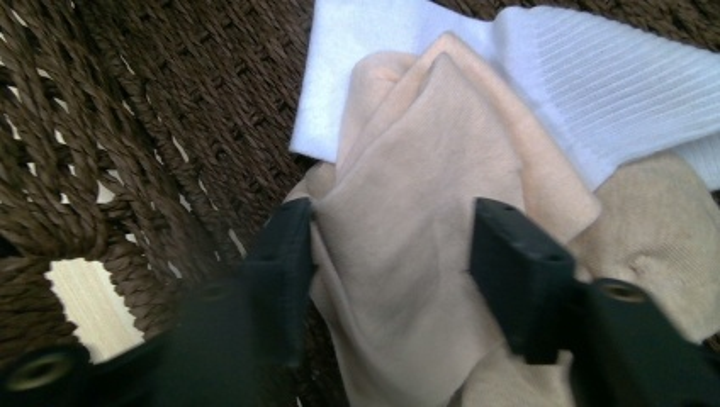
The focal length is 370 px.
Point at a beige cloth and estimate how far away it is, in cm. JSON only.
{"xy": [445, 141], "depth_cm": 9.9}
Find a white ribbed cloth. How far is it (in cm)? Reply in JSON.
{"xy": [618, 89], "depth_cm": 13.0}
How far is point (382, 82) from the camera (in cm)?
13.7
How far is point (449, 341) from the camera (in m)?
0.098
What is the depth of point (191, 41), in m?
0.175
